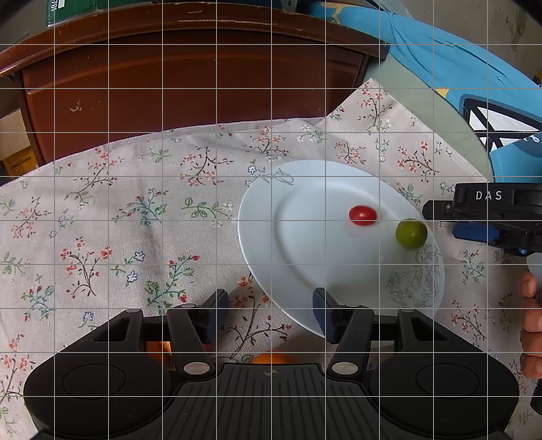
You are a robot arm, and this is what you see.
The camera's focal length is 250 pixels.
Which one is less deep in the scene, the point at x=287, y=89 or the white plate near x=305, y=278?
The white plate near x=305, y=278
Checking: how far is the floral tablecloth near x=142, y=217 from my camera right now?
19.8 centimeters
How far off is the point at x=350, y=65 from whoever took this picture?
28.6 centimeters
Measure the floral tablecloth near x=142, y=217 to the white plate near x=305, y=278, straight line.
14.5 centimeters
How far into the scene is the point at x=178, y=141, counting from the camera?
25.5 centimeters
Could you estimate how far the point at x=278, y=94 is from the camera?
29.0 centimeters
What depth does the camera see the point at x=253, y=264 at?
17.4 centimeters
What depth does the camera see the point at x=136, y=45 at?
16.5 centimeters
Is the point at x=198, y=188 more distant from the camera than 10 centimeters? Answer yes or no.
Yes
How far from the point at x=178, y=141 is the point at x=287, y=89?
15.2 centimeters
